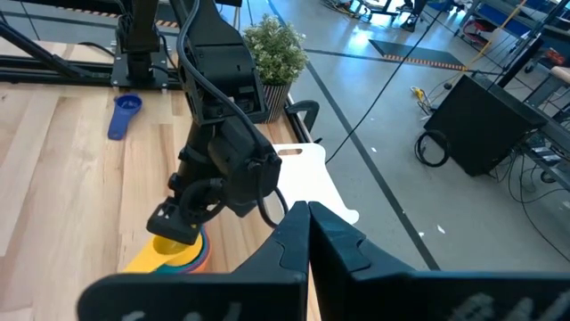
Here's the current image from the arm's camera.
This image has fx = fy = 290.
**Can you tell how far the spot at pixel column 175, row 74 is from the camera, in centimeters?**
75.8 centimeters

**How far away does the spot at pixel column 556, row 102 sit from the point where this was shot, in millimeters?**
2527 millimeters

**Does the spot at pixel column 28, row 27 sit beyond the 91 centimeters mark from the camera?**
Yes

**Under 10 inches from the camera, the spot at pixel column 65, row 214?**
No

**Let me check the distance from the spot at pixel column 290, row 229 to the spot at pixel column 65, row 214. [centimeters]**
52.1 centimeters

